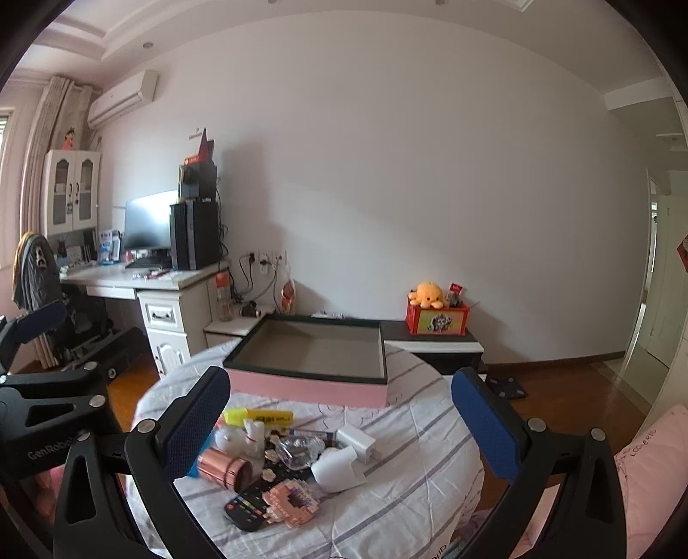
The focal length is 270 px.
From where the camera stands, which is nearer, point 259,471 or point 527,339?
point 259,471

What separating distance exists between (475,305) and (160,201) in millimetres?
2104

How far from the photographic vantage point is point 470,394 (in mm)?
90

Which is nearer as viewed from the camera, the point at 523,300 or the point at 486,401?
the point at 486,401

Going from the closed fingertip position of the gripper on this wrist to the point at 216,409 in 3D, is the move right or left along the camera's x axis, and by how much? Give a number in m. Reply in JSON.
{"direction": "left", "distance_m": 0.050}

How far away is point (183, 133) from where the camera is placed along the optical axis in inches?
52.79

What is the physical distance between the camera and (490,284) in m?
1.478

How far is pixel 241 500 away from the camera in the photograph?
211mm

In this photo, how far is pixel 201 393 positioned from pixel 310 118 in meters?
1.618

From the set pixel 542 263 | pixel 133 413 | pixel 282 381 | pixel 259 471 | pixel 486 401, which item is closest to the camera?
pixel 486 401

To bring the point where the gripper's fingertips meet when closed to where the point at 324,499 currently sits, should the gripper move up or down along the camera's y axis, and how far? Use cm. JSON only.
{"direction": "down", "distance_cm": 19.5}

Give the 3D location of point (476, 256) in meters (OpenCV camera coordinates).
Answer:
(0.833, -0.231, 1.442)

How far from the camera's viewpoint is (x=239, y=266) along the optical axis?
5.072 feet

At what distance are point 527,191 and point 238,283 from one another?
1953 mm

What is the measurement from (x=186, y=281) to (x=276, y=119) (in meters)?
1.063

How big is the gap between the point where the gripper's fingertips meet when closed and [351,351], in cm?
45.4

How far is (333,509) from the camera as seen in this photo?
0.220 meters

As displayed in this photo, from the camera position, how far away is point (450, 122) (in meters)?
1.240

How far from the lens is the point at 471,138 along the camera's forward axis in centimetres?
125.3

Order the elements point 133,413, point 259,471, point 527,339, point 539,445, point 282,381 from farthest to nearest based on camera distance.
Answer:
point 527,339, point 133,413, point 282,381, point 259,471, point 539,445

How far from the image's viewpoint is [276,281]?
61.48 inches

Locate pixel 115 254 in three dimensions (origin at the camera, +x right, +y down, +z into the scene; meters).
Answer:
(-1.781, -0.318, 1.540)

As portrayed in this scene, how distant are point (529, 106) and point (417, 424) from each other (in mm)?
2068

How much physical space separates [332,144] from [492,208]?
1.026 metres

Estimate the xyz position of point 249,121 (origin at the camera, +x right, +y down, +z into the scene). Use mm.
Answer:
(-552, -1066, 1314)

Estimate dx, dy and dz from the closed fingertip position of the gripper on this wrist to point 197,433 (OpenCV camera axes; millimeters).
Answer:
(-51, 12, -55)

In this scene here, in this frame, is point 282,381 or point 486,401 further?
point 282,381
